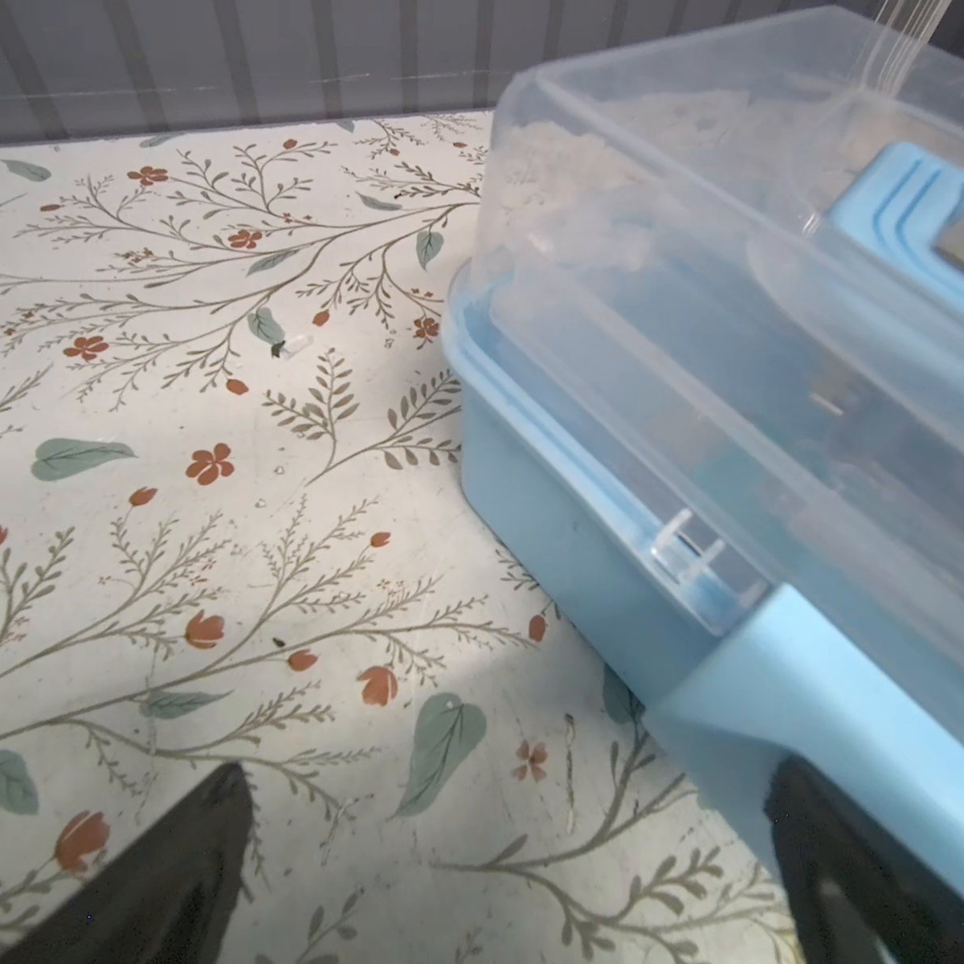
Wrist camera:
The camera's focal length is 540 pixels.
[request] For the blue latch at (850, 719), what's the left/right correction for the gripper?
[reply] 5.5 cm right.
[request] vertical gripper-frame offset to the blue latch at (850, 719)?
[reply] Around 1.8 cm up, I think.
